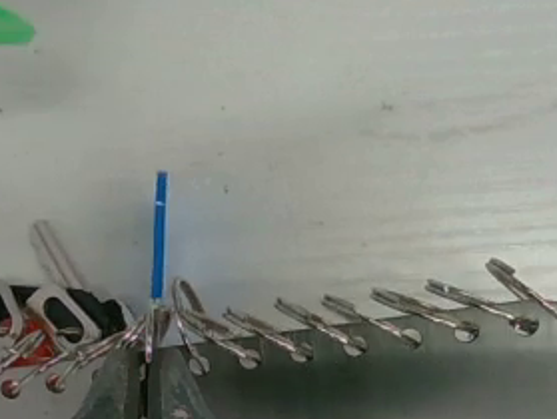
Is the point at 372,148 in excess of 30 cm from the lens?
no
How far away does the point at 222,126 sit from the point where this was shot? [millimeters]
Roughly 208 mm.
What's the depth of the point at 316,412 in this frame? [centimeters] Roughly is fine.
About 15 cm.
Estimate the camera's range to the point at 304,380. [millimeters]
Its depth is about 147 mm.
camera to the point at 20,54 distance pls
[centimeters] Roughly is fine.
Looks like 22 cm.
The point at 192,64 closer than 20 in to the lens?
yes
